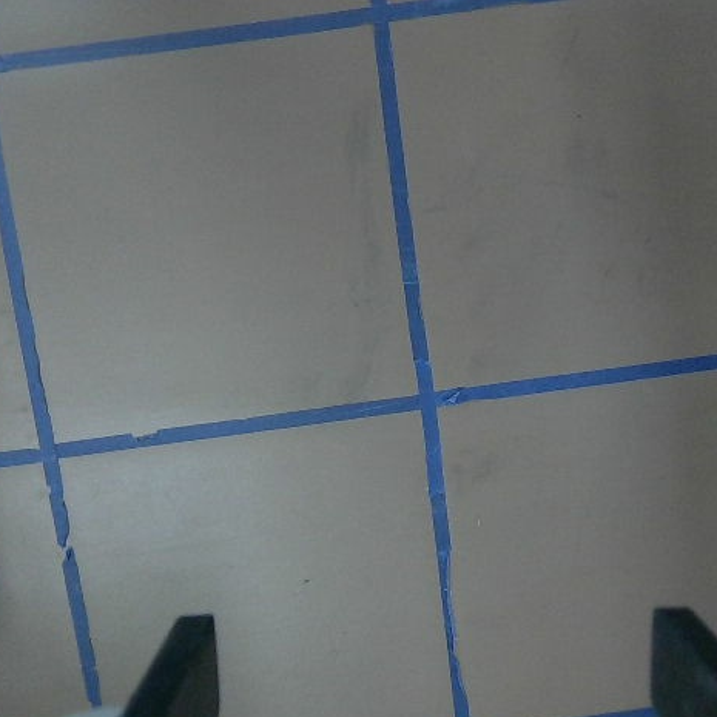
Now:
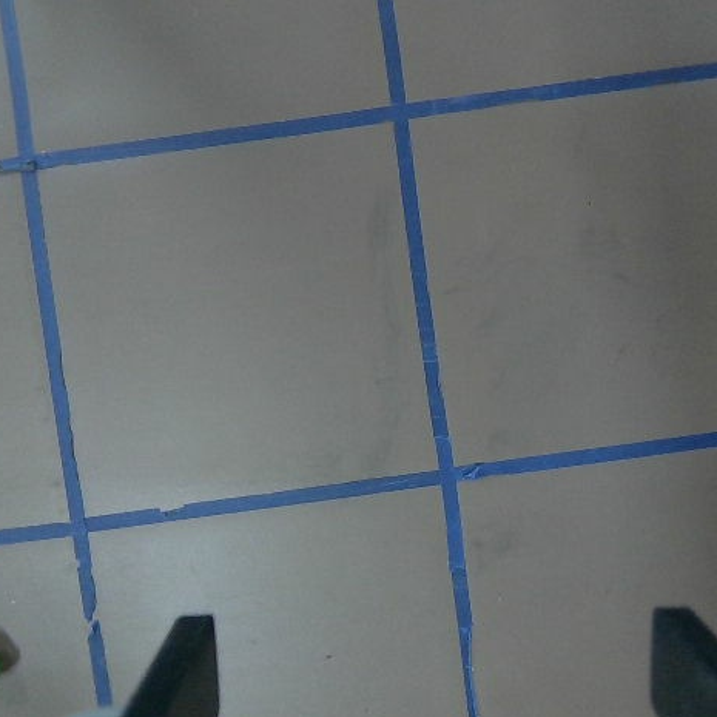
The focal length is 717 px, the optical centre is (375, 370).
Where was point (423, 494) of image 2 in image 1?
[402, 419]
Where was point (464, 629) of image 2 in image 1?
[443, 554]
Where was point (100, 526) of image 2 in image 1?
[72, 452]
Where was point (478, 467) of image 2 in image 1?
[459, 392]
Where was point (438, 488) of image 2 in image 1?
[418, 412]
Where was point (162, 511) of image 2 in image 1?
[135, 436]
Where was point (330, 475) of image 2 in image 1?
[307, 400]
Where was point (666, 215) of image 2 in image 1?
[659, 129]
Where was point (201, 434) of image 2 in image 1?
[173, 357]
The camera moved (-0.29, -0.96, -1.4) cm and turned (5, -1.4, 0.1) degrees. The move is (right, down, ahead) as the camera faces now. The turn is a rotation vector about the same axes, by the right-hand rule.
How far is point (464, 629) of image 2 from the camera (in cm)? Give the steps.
In image 1: (443, 554)
Lens distortion: small
Corrected for the turn = (443, 554) rotated by (-5, 1.4, -0.1) degrees = (463, 623)
Parallax in y = 623 - 629 = -6 px, too small to triangulate
Depth by eye ≈ 47.5 cm
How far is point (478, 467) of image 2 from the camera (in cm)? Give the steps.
In image 1: (459, 392)
Lens distortion: small
Corrected for the turn = (459, 392) rotated by (-5, 1.4, -0.1) degrees = (478, 455)
Parallax in y = 455 - 467 = -12 px
Pixels from centre = 455 - 370 = 85 px
Depth = (focal length · move down - pixels from centre · move ahead) / parallax = (717 · (-0.96) - 85 · (-1.4)) / (-12) = (-688.32 - (-119)) / (-12) = -569.32 / (-12) = 47.4 cm
